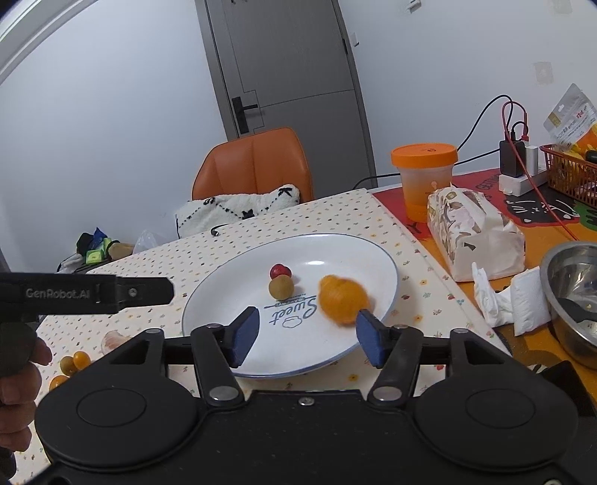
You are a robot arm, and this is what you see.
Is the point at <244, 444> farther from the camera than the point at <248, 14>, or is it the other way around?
point at <248, 14>

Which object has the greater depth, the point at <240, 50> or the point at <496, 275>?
point at <240, 50>

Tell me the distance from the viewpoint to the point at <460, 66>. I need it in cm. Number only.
66.0

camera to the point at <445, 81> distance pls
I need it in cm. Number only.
77.8

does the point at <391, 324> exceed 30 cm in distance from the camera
No.

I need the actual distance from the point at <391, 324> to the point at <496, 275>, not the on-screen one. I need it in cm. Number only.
12.8

